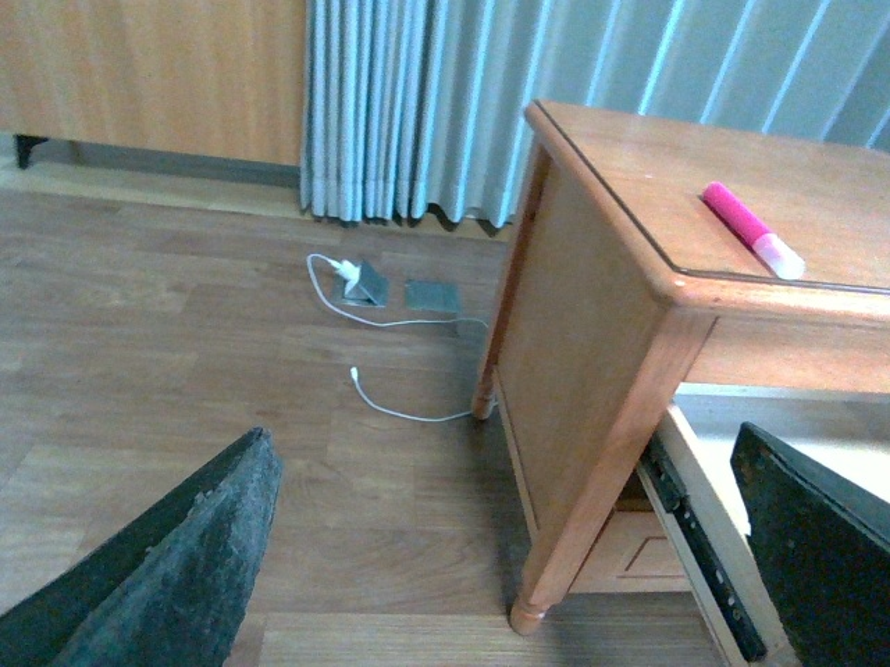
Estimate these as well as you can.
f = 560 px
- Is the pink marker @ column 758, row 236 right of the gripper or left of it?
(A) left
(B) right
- B
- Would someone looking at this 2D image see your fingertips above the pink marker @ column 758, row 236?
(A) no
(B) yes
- A
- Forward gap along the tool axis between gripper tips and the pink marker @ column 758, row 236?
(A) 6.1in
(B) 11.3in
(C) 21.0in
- B
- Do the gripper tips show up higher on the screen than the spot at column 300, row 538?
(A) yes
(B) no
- A
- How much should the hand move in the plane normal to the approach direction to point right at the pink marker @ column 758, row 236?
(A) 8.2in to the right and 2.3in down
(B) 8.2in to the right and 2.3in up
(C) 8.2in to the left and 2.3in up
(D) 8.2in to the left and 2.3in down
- A
